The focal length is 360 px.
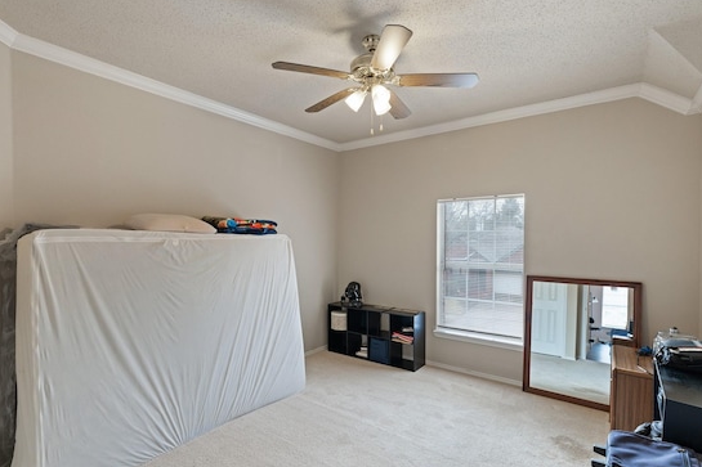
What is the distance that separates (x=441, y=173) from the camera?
13.3 ft

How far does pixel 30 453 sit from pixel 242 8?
265 cm

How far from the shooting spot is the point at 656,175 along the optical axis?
3.00 meters

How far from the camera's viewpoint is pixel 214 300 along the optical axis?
273 cm

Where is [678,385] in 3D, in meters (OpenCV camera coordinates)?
(1.47, 0.69, 1.66)

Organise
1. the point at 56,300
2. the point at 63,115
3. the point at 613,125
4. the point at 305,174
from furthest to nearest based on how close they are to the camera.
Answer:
the point at 305,174 → the point at 613,125 → the point at 63,115 → the point at 56,300

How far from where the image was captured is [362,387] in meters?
3.43

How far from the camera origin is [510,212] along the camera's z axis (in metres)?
3.68

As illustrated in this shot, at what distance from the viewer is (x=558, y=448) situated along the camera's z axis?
2499mm

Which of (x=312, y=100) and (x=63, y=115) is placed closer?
(x=63, y=115)

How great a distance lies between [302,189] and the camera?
14.3ft

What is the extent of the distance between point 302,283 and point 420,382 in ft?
5.66

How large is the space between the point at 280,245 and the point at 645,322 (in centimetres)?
313

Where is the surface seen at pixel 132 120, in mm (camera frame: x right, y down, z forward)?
(-1741, -894, 2836)

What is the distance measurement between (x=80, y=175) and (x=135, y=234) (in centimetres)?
70

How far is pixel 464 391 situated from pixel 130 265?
119 inches

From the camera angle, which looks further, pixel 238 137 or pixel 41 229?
pixel 238 137

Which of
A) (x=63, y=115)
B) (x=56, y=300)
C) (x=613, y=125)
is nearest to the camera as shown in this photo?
(x=56, y=300)

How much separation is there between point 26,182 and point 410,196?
3.43 metres

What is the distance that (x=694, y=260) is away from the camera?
2843 millimetres

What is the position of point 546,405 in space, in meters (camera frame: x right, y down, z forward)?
(1.69, 1.50, 3.14)

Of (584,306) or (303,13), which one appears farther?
(584,306)

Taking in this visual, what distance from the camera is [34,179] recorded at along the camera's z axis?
2317mm
